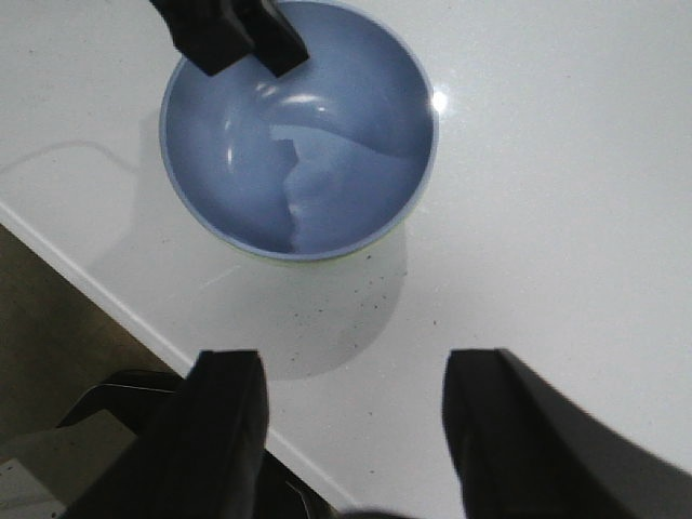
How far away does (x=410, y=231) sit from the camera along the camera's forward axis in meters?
0.325

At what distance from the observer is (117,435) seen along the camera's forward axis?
84.0cm

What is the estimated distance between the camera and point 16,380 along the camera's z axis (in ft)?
3.697

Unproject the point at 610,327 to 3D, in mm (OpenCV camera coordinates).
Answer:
(153, 46, 306)

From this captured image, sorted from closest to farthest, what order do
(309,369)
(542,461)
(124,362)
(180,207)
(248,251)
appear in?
(542,461)
(248,251)
(309,369)
(180,207)
(124,362)

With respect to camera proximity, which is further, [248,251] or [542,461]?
[248,251]

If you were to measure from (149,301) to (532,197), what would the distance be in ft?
0.786

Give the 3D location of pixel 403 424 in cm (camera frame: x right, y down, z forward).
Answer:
(3.4, 9.8, 29.4)

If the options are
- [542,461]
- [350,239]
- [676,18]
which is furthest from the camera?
[676,18]

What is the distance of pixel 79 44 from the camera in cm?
36.7

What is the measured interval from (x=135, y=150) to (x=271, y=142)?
9.4cm

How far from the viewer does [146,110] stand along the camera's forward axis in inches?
13.85

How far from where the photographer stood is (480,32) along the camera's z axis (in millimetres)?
363

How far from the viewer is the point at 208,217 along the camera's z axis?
0.258 m

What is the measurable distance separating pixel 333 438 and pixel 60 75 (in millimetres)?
295

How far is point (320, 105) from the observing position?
1.044 feet

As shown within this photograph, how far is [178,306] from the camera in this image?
0.315 m

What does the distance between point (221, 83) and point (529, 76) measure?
200 millimetres

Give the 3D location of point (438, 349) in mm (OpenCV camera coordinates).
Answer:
(55, 59, 305)

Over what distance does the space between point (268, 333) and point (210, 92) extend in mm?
138

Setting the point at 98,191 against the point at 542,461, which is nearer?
the point at 542,461

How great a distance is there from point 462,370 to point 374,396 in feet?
0.668

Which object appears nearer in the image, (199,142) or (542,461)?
(542,461)
